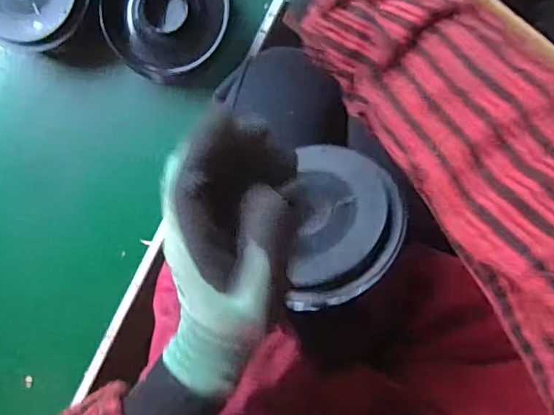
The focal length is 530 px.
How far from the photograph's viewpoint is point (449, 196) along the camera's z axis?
283 millimetres

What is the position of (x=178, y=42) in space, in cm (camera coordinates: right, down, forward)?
(-9.9, -16.3, 51.0)

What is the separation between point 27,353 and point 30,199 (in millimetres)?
173

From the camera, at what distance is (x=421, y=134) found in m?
0.304

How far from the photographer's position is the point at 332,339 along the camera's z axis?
0.457 metres

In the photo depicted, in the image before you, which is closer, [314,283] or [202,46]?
[314,283]

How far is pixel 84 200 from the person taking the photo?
56.1cm

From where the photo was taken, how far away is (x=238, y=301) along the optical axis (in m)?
0.299

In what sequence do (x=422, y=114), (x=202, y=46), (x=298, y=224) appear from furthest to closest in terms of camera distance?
1. (x=202, y=46)
2. (x=298, y=224)
3. (x=422, y=114)

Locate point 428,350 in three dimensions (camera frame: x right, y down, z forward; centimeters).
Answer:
(11.6, 11.2, 44.2)

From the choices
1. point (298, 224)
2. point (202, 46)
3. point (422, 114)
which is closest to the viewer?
point (422, 114)

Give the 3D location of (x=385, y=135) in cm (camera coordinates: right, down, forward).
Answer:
(6.2, -4.4, 32.5)

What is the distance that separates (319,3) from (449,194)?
0.155 meters

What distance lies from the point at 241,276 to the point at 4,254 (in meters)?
0.378

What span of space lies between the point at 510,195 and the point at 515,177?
0.010 meters

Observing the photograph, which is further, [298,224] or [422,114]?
[298,224]

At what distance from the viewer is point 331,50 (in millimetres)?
355

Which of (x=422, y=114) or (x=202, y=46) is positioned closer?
(x=422, y=114)

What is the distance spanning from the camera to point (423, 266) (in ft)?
1.473

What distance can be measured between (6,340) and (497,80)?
21.28 inches

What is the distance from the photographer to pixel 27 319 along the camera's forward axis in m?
0.562

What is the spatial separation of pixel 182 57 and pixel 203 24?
3.9 centimetres

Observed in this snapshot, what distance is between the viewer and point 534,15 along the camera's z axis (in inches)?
30.19
